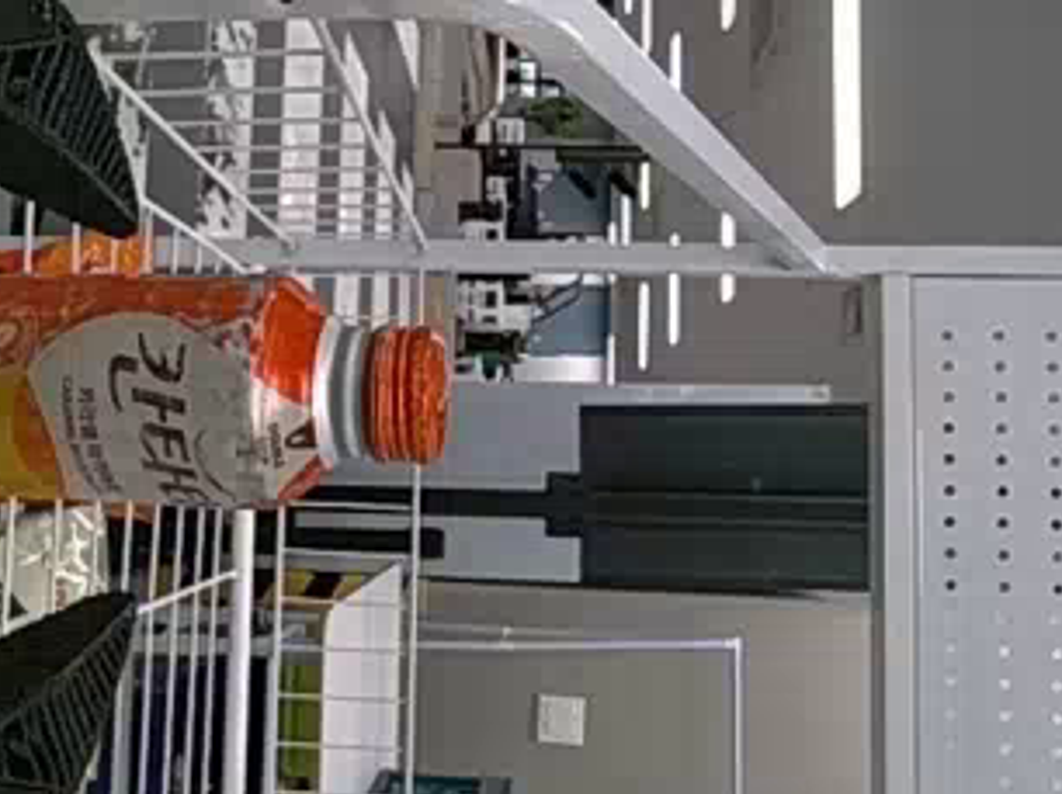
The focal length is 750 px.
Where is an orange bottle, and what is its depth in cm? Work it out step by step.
Location: (137, 390)
Opposite edges: (190, 279), (190, 504)
Apparent size = 504 - 279 = 225 px
True size ~ 5.9 cm
Depth = focal length * true size / apparent size = 750 * 5.9 / 225 = 19.7 cm
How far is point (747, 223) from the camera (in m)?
0.32
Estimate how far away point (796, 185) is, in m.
4.35
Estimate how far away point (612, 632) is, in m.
1.99
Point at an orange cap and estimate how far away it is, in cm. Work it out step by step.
Location: (407, 386)
Opposite edges: (406, 331), (406, 459)
Apparent size = 459 - 331 = 128 px
True size ~ 3.4 cm
Depth = focal length * true size / apparent size = 750 * 3.4 / 128 = 19.9 cm
